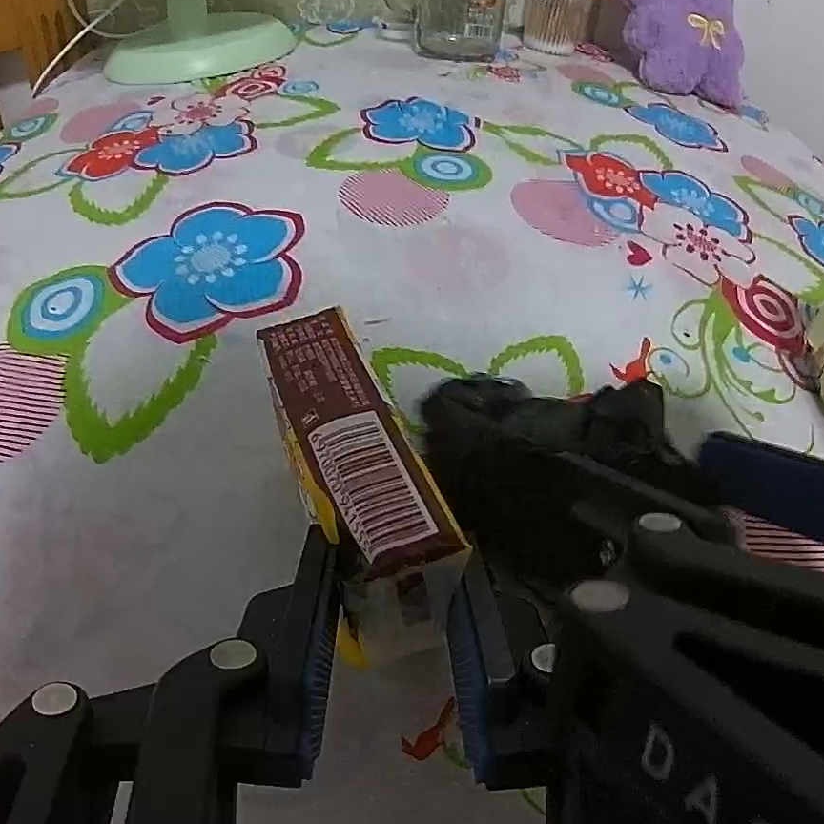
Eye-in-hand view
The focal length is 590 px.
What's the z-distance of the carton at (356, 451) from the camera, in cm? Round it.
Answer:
Approximately 11 centimetres
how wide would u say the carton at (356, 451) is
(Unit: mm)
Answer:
Approximately 23 millimetres
